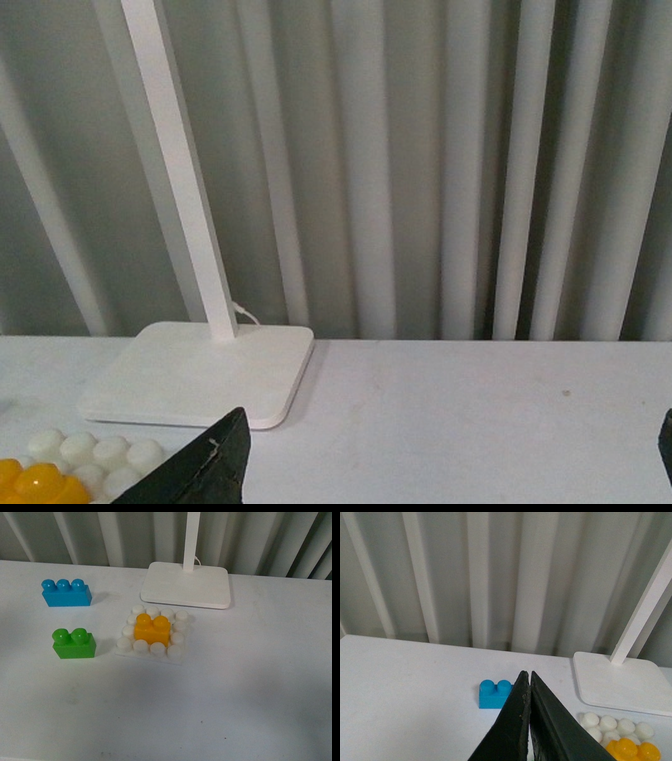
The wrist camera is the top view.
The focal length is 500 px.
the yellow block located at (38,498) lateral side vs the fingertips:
Left.
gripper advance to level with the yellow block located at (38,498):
6.1 in.
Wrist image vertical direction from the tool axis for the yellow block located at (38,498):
Down.
